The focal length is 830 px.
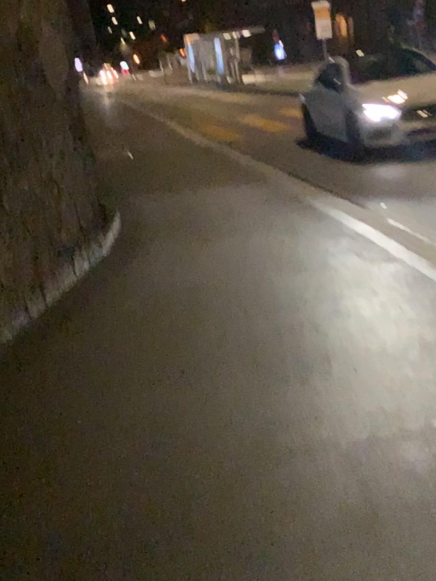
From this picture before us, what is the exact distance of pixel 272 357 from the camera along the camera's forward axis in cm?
430

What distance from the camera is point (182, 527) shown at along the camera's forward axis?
2.86 metres

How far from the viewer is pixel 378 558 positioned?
2586 mm

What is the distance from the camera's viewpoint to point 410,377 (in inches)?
153

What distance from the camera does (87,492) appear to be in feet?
10.3

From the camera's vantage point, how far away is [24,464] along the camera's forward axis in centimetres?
342

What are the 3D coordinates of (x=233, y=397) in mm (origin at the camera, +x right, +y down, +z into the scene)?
(70, 487, 3866)

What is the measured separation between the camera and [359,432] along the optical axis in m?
3.41

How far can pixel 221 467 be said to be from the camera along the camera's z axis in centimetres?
323

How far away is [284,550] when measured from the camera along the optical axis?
2.67m
